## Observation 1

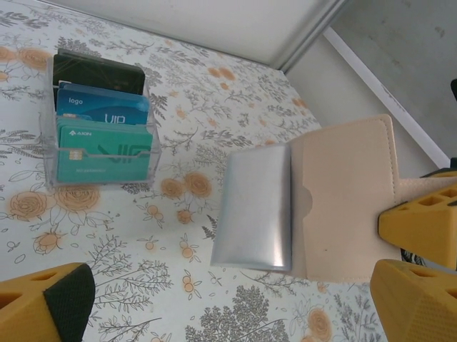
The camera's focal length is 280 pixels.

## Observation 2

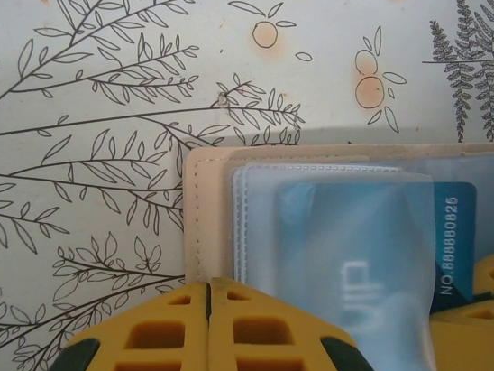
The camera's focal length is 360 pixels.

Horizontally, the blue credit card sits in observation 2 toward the right.
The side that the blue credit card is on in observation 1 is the left.
